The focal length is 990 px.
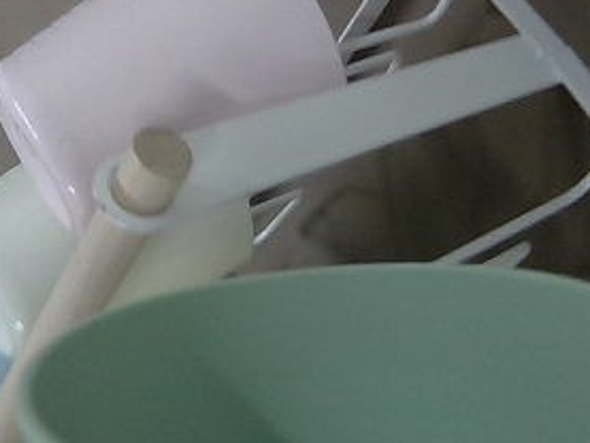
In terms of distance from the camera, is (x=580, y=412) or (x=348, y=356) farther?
(x=348, y=356)

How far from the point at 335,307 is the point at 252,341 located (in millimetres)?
15

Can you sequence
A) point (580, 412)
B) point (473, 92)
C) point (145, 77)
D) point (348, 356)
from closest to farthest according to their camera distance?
1. point (580, 412)
2. point (348, 356)
3. point (145, 77)
4. point (473, 92)

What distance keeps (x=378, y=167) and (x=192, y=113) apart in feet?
0.495

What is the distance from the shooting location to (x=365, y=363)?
0.171 m

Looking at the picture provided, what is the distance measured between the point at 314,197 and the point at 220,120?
173mm

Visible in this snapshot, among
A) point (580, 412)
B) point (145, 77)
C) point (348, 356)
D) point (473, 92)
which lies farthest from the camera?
point (473, 92)

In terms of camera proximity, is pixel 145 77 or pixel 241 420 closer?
pixel 241 420

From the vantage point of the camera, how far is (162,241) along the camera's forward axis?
313mm

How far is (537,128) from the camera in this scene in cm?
33.7

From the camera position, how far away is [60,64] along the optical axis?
255mm

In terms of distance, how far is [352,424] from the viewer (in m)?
0.173

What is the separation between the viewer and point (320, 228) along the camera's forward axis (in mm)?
434

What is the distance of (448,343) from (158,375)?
0.048 m

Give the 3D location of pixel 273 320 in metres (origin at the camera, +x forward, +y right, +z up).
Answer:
(0.170, -0.004, -0.017)

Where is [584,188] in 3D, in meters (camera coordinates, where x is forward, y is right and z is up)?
(0.316, 0.092, 0.011)

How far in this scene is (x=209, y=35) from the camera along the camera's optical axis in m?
0.260

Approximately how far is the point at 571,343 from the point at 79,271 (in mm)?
121

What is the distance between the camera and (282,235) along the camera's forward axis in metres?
0.455

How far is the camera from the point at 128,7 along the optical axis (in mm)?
262

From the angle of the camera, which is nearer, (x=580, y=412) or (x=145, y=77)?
(x=580, y=412)

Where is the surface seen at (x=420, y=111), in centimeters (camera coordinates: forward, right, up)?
(26.8, 3.4, 3.0)

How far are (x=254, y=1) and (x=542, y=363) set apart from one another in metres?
0.141
